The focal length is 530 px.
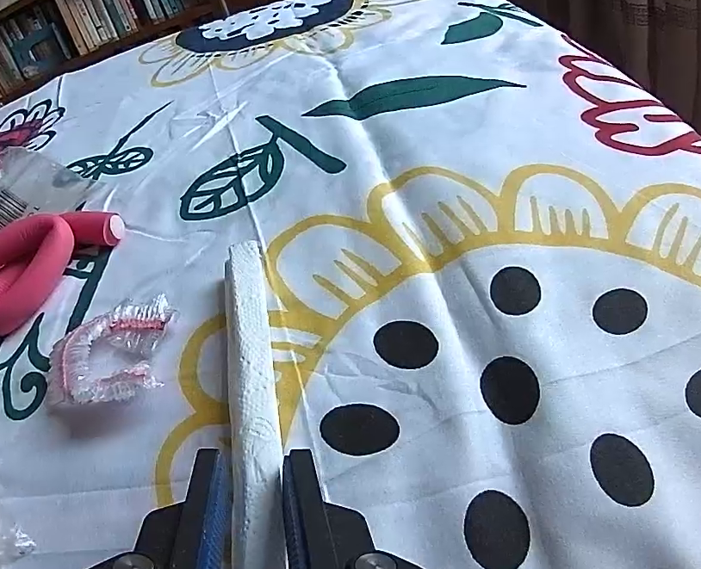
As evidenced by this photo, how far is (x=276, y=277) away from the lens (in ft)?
0.603

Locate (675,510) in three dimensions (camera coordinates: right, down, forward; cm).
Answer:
(8.2, 5.1, 10.3)

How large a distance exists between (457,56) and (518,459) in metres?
0.241

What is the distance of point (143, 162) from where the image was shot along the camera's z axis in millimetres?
269

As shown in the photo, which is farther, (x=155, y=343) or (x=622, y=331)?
(x=155, y=343)

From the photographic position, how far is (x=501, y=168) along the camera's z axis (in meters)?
0.204

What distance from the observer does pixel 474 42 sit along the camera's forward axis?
0.301 metres

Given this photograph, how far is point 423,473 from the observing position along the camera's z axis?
12.5cm

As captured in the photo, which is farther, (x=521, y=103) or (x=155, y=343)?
(x=521, y=103)

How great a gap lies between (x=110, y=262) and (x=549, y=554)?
198 mm

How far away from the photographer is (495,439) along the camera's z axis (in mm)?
128

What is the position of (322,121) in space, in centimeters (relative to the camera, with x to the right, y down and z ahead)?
(-1.2, -8.0, 25.4)

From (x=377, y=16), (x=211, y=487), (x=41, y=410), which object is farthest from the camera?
(x=377, y=16)

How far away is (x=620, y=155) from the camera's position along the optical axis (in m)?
0.199

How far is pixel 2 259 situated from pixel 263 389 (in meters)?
0.148

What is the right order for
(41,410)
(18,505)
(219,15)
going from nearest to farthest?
1. (18,505)
2. (41,410)
3. (219,15)

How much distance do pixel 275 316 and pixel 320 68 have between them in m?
0.199

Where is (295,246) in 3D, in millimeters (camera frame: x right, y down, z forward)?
(-20, -14, 193)

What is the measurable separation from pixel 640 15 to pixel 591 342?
1.154 meters

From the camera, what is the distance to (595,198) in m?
0.183

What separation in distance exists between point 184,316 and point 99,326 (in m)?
0.031

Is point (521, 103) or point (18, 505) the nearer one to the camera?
point (18, 505)

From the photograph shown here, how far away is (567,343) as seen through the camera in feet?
0.469
